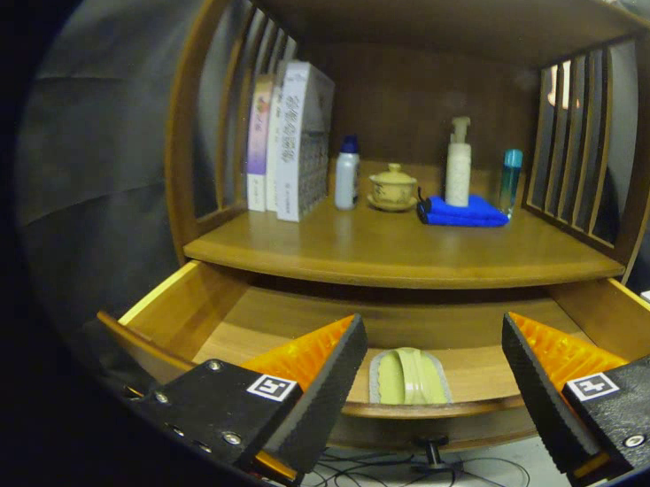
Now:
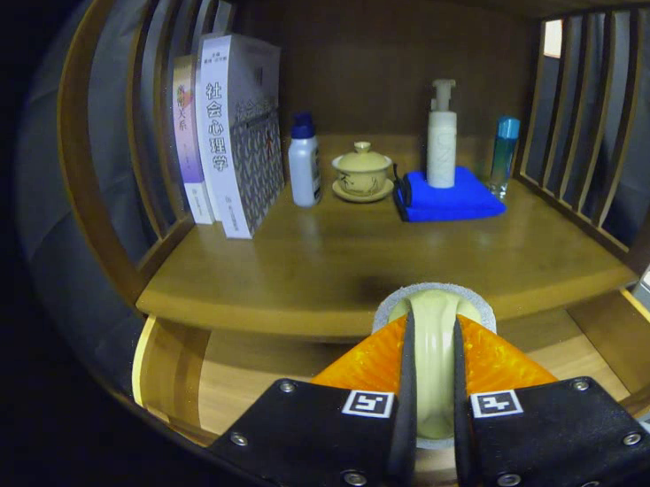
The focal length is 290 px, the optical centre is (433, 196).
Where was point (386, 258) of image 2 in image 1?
[405, 243]
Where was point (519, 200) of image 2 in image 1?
[523, 220]
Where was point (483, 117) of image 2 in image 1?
[494, 151]
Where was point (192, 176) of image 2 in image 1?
[257, 169]
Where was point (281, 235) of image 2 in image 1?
[322, 223]
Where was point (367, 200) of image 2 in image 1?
[394, 209]
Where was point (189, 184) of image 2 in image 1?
[253, 175]
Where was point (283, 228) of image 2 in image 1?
[324, 221]
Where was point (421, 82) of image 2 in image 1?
[444, 122]
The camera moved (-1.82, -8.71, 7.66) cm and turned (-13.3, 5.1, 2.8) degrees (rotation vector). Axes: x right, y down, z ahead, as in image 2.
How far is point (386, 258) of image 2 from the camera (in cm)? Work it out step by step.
Same point in image 1: (405, 243)
Lens distortion: too large to triangulate
Depth ≈ 27.9 cm
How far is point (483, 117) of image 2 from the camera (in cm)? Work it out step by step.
Same point in image 1: (494, 151)
Lens distortion: too large to triangulate
Depth ≈ 49.0 cm
